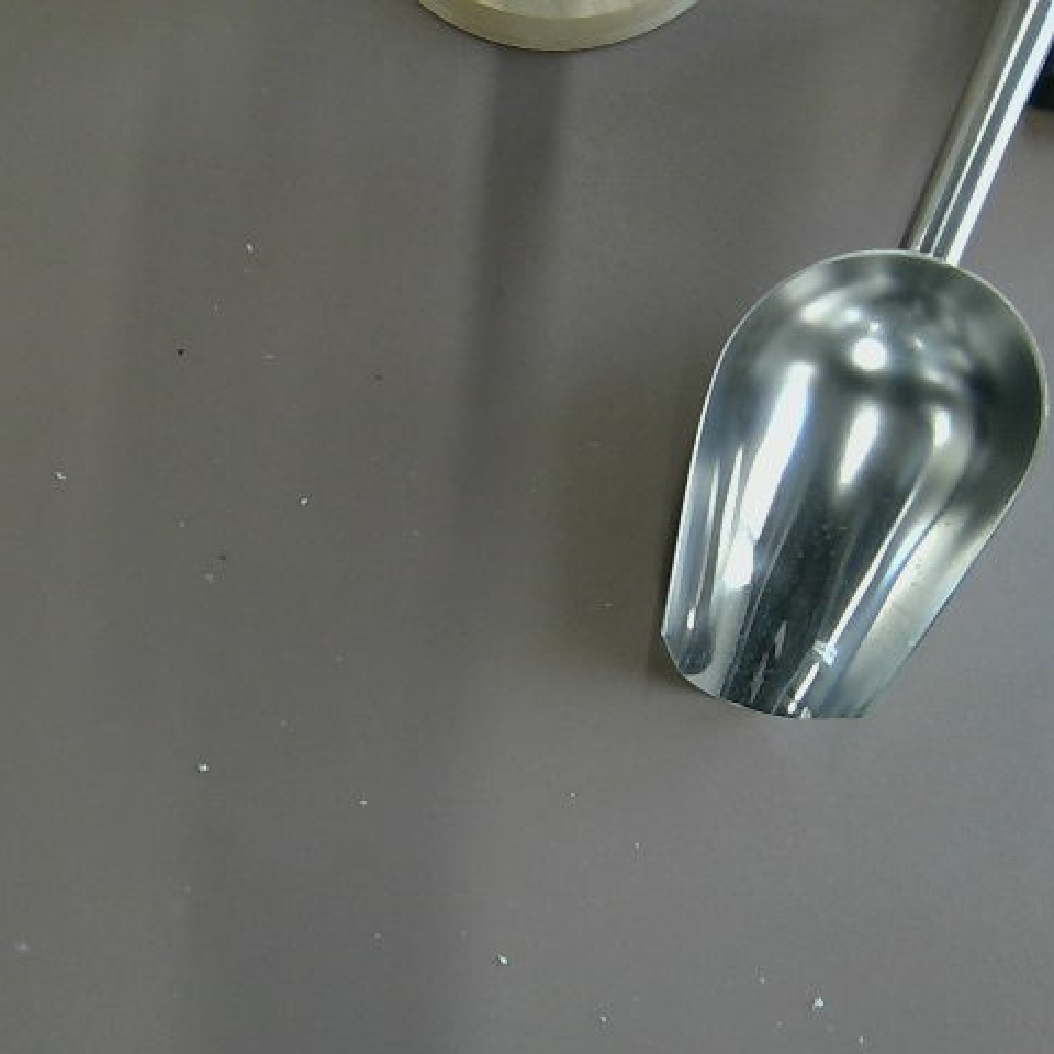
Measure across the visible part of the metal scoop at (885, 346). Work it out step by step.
Physical size ~ 8.7 cm
Edges: (772, 290), (1043, 425)
Apparent size = sqrt((1043 - 772)**2 + (425 - 290)**2) = 303 px
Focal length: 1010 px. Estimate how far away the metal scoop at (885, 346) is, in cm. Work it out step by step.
Depth = focal length * physical size / apparent size = 1010 * 8.7 / 303 = 29.0 cm
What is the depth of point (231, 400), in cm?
35.1
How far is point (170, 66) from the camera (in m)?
0.361
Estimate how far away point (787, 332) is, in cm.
30.9
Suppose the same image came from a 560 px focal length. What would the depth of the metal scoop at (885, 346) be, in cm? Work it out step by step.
Depth = focal length * physical size / apparent size = 560 * 8.7 / 303 = 16.1 cm
